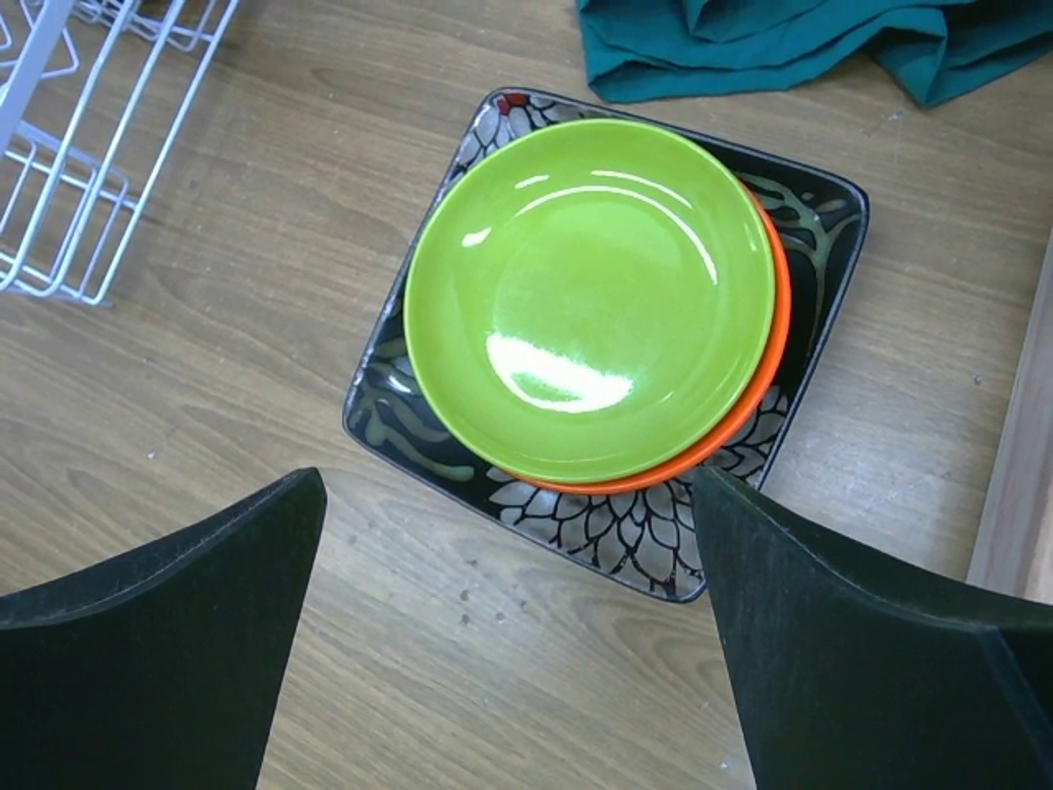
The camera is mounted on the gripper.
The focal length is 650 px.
**Does the left side of the frame lie nearer to the orange plate seen at (726, 428) than the right side does?**
no

**Is the claim 'the orange plate seen at (726, 428) is not on the right side of the photo' correct?**
no

